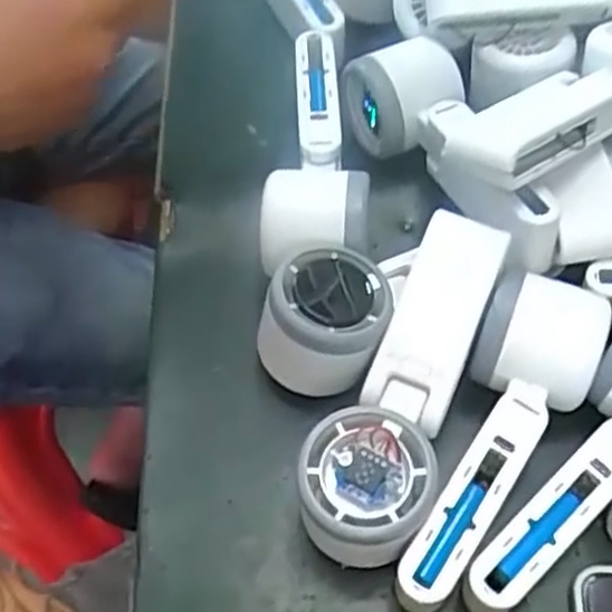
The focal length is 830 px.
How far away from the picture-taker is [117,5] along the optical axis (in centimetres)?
50.1

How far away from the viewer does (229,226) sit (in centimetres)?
45.1

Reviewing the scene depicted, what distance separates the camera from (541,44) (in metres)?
0.479

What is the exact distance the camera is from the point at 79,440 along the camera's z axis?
0.965m

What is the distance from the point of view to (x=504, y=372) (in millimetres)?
383

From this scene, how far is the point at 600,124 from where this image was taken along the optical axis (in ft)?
1.359

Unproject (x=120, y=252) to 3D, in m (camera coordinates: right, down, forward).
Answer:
(-0.159, -0.045, 0.714)

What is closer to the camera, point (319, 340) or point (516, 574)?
point (516, 574)

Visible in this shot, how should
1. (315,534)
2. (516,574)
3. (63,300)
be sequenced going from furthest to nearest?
(63,300) → (315,534) → (516,574)

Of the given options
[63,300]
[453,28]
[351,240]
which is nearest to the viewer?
[351,240]

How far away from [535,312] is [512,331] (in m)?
0.016

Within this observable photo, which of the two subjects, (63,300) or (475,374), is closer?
(475,374)

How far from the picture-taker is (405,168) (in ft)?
1.600

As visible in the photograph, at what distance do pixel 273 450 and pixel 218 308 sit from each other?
82 millimetres

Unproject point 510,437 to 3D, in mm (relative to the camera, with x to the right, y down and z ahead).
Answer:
(89, 57, 360)

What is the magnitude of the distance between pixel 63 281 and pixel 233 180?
0.698ft

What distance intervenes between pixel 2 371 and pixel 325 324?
36.3 cm

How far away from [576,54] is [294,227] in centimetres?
19.3

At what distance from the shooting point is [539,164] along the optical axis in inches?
15.57

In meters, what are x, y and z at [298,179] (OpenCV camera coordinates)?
(-0.004, -0.065, 0.427)

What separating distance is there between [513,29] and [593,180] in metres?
0.106

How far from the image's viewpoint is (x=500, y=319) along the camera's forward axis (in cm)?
38.3

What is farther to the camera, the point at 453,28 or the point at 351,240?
the point at 453,28
